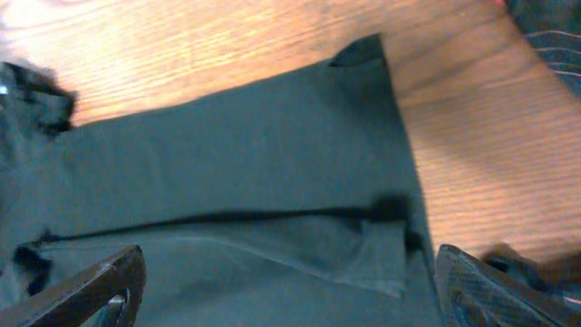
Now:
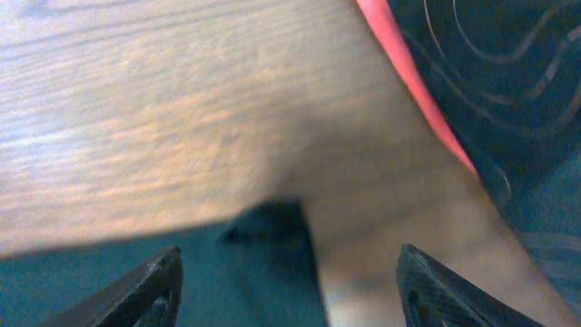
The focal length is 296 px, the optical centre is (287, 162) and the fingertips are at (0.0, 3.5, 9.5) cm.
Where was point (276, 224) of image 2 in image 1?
[363, 54]
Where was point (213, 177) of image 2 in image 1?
[319, 34]
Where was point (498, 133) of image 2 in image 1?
out of view
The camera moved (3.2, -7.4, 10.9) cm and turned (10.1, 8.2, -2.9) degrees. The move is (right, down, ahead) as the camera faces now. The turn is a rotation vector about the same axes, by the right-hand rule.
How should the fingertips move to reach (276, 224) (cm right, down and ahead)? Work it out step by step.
Same point in image 1: (363, 54)
Lens distortion: small
Without the rotation = (363, 54) rotated by (-10.1, -8.2, 2.9) degrees = (320, 115)
Parallax in y = 115 - 224 = -109 px
Pixels from centre = 115 - 162 = -47 px
Depth = (focal length * move down - pixels from centre * move ahead) / parallax = (296 * (-7.4) - (-47) * 10.9) / (-109) = (-2190.4 - (-512.3)) / (-109) = -1678.1 / (-109) = 15.4 cm
Right of the camera = (x - centre x) * depth / focal length = (276 - 287) * 15.4 / 296 = -0.6 cm
Down from the camera = (y - centre y) * depth / focal length = (224 - 162) * 15.4 / 296 = 3.2 cm
From the fingertips = (right, down, depth) - fingertips = (-0.6, 3.2, 15.4) - (0.0, 3.5, 9.5) = (-0.6, -0.3, 5.9) cm
Is that point where the fingertips would close? no
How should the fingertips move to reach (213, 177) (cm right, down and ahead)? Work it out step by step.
Same point in image 1: (319, 34)
Lens distortion: small
Without the rotation = (319, 34) rotated by (-10.1, -8.2, 2.9) degrees = (281, 93)
Parallax in y = 93 - 177 = -84 px
Pixels from centre = 93 - 162 = -69 px
Depth = (focal length * move down - pixels from centre * move ahead) / parallax = (296 * (-7.4) - (-69) * 10.9) / (-84) = (-2190.4 - (-752.1)) / (-84) = -1438.3 / (-84) = 17.1 cm
Right of the camera = (x - centre x) * depth / focal length = (213 - 287) * 17.1 / 296 = -4.3 cm
Down from the camera = (y - centre y) * depth / focal length = (177 - 162) * 17.1 / 296 = 0.9 cm
From the fingertips = (right, down, depth) - fingertips = (-4.3, 0.9, 17.1) - (0.0, 3.5, 9.5) = (-4.3, -2.6, 7.6) cm
Is that point where the fingertips would close? no
